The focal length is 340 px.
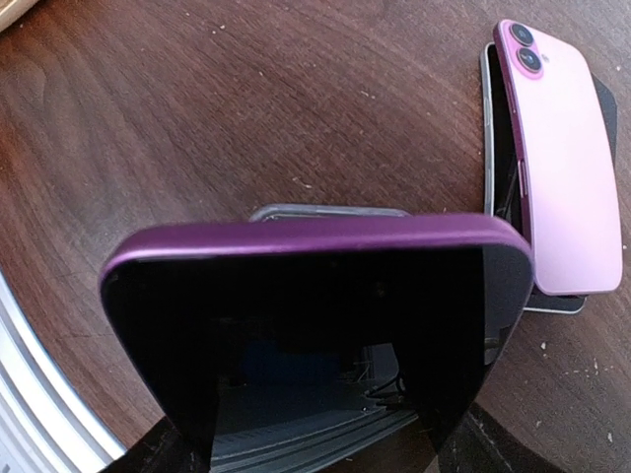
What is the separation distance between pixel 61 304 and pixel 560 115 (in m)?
0.271

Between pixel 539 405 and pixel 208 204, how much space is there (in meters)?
0.196

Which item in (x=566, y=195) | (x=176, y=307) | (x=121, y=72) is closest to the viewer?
(x=176, y=307)

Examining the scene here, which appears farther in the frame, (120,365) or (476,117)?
(476,117)

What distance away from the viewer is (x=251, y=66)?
0.155m

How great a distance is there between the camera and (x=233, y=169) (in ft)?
0.482

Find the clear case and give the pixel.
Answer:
[331,209]

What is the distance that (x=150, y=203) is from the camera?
0.143 m

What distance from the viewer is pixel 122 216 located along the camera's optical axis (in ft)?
0.467

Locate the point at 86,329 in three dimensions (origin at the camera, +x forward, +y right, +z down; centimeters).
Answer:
(13.3, -11.6, 4.7)

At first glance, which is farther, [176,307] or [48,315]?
[48,315]

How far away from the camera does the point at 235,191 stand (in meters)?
0.146

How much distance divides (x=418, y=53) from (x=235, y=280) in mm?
171

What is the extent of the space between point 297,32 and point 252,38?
0.024 m

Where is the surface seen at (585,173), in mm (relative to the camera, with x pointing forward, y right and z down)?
(126, 129, -30)

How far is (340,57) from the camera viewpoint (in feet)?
0.517

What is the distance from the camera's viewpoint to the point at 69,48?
0.157 metres

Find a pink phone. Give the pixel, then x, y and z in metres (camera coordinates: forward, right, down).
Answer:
[562,157], at (0.126, 0.114, -0.036)

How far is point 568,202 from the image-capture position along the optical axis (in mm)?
123
